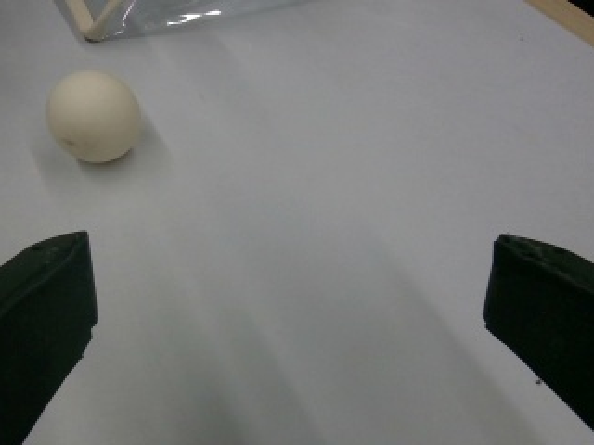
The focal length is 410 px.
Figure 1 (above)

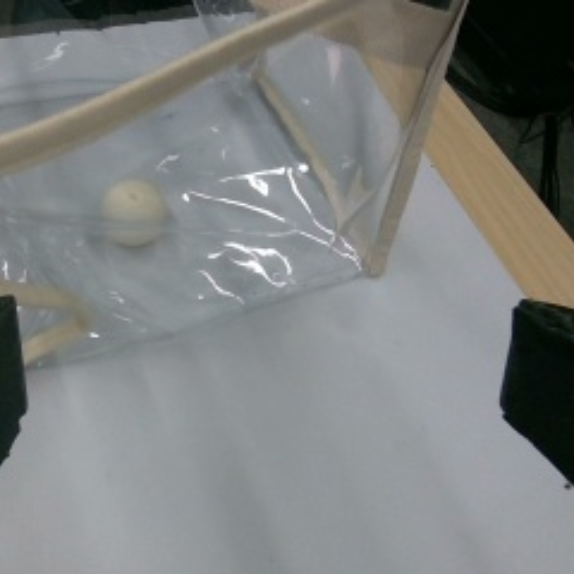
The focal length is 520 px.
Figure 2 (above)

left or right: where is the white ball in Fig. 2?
Left
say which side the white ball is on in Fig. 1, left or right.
Left
